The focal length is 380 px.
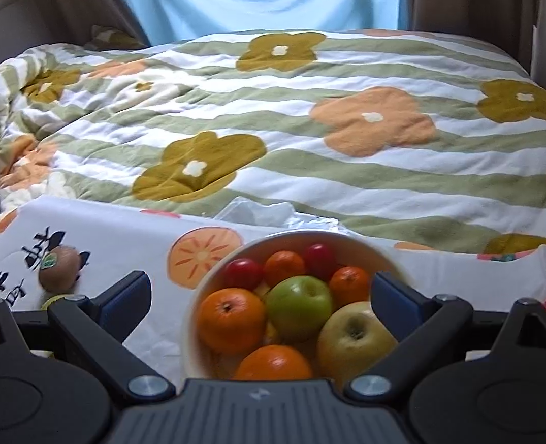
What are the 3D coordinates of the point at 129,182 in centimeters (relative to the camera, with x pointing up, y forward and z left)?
(8.8, 82.0, 32.7)

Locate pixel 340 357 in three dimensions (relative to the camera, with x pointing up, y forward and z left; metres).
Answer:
(-0.094, 0.247, -0.047)

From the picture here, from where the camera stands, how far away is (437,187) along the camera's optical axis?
0.650 meters

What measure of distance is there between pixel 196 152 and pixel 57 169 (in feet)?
1.403

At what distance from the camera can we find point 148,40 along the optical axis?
5.257 feet

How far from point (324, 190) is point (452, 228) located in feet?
0.799

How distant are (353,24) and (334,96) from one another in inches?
28.15

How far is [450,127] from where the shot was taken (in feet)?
2.489

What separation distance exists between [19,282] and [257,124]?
2.034 feet

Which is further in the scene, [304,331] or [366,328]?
[304,331]

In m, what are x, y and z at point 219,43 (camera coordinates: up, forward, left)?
(0.613, 1.198, 0.184)

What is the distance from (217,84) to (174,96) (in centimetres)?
13.0

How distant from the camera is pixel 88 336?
73 millimetres

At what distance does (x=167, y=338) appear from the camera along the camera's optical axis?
336mm

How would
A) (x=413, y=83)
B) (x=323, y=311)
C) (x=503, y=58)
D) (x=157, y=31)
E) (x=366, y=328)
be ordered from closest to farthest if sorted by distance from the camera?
(x=366, y=328) < (x=323, y=311) < (x=413, y=83) < (x=503, y=58) < (x=157, y=31)

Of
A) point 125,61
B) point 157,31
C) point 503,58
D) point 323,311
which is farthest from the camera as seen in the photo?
point 157,31

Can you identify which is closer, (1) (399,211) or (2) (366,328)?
(2) (366,328)

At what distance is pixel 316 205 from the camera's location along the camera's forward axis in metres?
0.667

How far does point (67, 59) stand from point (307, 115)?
1.118 meters

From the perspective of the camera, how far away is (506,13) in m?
1.007

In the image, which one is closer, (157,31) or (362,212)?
(362,212)

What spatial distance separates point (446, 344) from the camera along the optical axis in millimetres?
74

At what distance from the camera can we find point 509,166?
2.068ft
